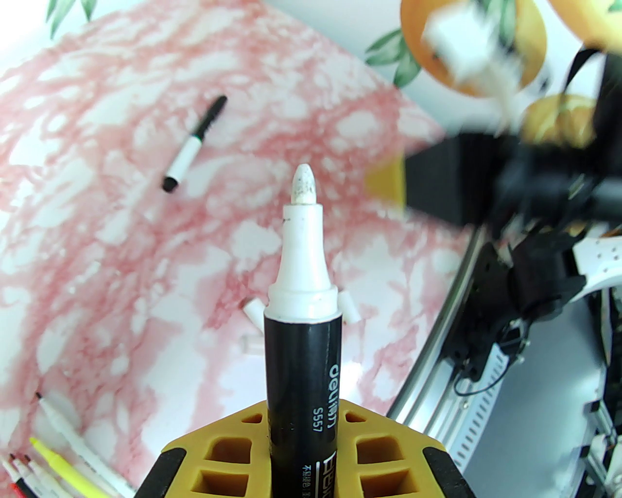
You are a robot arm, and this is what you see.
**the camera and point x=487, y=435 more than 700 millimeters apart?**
Nope.

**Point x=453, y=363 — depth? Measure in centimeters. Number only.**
32.4

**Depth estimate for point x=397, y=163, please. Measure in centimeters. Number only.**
17.8

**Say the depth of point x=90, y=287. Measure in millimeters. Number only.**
229

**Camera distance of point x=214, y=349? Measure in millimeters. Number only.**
248

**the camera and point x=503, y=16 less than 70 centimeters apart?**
Yep.

